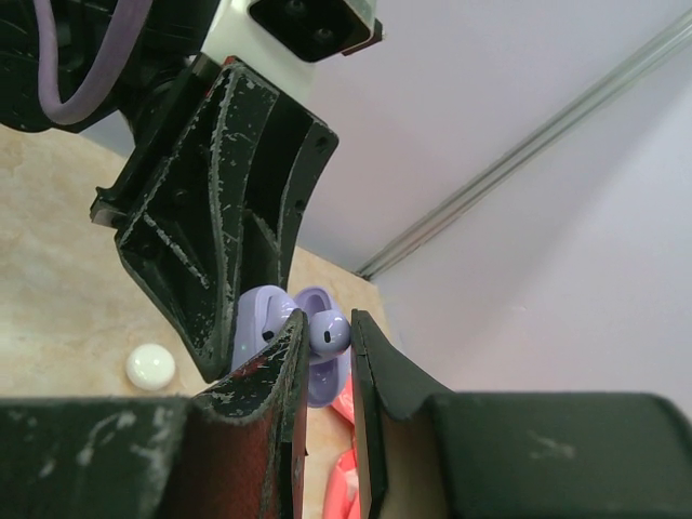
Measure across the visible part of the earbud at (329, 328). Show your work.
Physical size ≈ 1.6 cm
Edges: (329, 310), (329, 359)
Size in pixels = 359 - 310 = 49 px
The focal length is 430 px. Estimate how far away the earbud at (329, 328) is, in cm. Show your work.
Distance from the camera = focal length * physical size / size in pixels = 430 * 1.6 / 49 = 14.0 cm
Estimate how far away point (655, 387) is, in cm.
54.3
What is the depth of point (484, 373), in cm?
71.9
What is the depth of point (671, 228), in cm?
59.6
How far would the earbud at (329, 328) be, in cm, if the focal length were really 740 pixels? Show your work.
Distance from the camera = focal length * physical size / size in pixels = 740 * 1.6 / 49 = 24.2 cm
